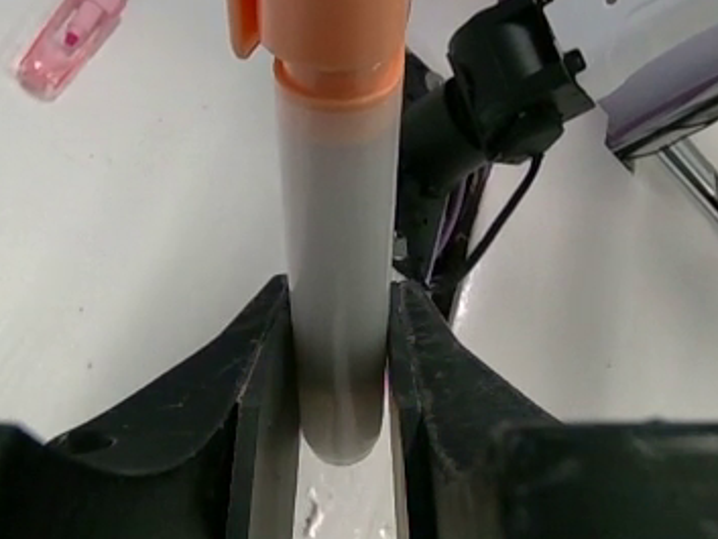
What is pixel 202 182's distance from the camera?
16.89 inches

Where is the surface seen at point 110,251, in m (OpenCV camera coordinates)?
(-0.116, -0.009, 0.376)

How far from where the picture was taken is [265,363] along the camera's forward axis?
10.3 centimetres

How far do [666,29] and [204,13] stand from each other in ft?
0.890

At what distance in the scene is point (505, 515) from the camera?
0.034 m

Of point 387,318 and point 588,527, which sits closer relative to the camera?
point 588,527

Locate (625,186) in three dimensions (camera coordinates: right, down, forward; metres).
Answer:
(0.274, -0.086, 0.808)

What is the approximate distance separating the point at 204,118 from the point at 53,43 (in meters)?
0.091

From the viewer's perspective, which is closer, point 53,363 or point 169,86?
point 53,363

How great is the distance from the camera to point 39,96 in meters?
0.380

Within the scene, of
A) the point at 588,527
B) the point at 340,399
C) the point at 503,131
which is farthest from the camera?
the point at 503,131

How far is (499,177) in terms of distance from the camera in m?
0.651

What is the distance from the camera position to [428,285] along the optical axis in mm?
533

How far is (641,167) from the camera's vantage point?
855 mm

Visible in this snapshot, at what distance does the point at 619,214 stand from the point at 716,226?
0.245m

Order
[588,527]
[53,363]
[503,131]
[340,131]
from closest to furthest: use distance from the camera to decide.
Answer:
[588,527] < [340,131] < [53,363] < [503,131]

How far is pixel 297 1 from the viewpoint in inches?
2.84

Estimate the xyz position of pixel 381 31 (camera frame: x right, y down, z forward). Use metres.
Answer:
(0.002, -0.023, 0.076)

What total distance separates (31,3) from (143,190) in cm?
11.1

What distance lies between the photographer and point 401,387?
96 millimetres

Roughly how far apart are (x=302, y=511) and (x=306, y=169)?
0.039 metres

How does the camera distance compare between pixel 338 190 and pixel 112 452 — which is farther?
pixel 338 190

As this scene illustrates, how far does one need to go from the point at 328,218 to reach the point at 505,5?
40.1 centimetres
